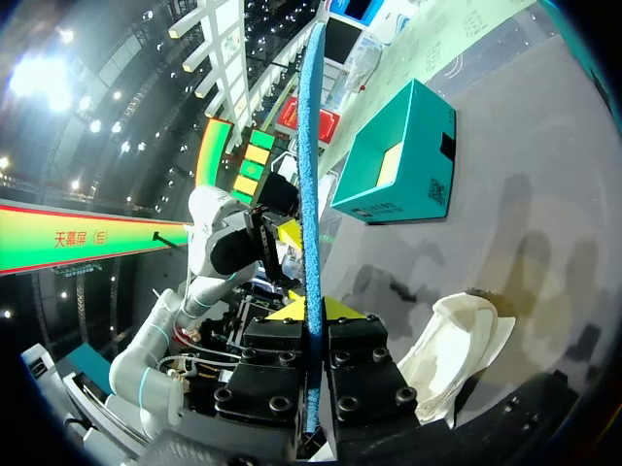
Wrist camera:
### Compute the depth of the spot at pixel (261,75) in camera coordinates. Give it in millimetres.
~6678 mm

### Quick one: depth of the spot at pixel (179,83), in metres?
~3.987 m

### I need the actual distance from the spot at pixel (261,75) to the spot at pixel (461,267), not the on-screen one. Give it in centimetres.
~922.2 cm

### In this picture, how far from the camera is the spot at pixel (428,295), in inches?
~12.5 in

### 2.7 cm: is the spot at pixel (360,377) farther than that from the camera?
yes

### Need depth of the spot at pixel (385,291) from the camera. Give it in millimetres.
~446 mm

